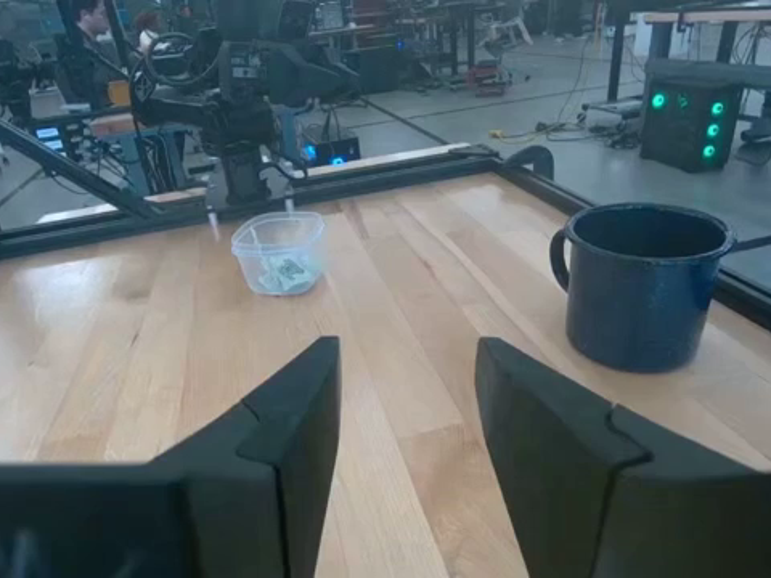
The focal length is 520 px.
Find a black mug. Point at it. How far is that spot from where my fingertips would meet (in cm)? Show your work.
Where the fingertips would meet: pixel (409, 378), depth ≈ 10.9 cm
Black mug: pixel (611, 275), depth ≈ 33.4 cm
Forward = object depth - fingertip depth = 33.4 - 10.9 = 22.5 cm
Right of the fingertips ≈ 15.1 cm
Down from the fingertips ≈ -2.7 cm
Total distance = √(forward² + right² + down²) = √(22.5² + 15.1² + (-2.7)²) = 27.2 cm
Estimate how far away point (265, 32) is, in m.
0.576
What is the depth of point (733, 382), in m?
0.339
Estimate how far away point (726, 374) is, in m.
0.346
